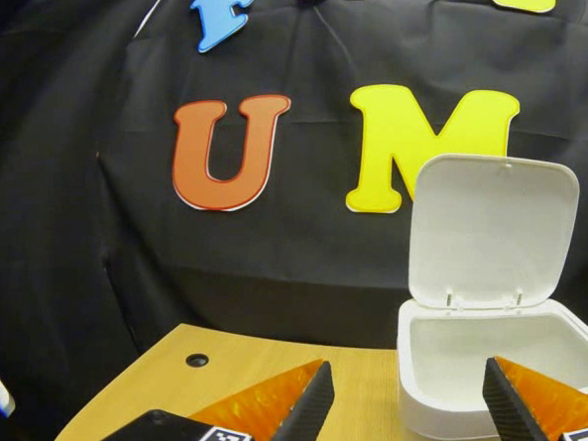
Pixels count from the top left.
Which is the more distant of the spot at pixel [259, 336] and the spot at pixel [522, 112]? -> spot at pixel [259, 336]
The spot at pixel [523, 231] vs the spot at pixel [503, 82], which is nearer the lens? -> spot at pixel [523, 231]
distance the spot at pixel [259, 336] and the spot at pixel [522, 112]
Use centimetres. Leave out the unit. -> 79.2
For this image, determine the depth of the spot at pixel [527, 89]. Use centimetres. Leave out the unit. -> 44.6
